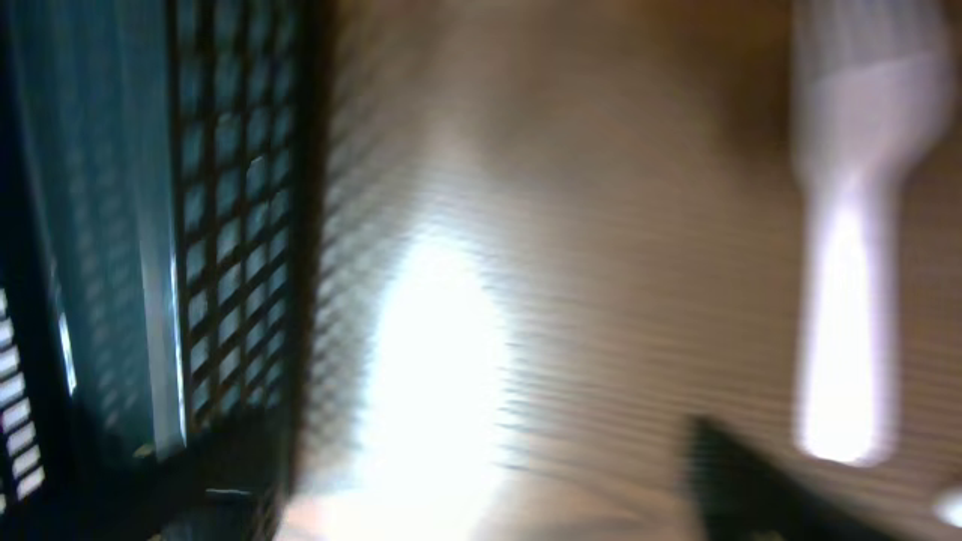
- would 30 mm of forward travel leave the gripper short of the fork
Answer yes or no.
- Yes.
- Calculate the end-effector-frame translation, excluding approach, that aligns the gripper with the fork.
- Right 115 mm, up 58 mm.
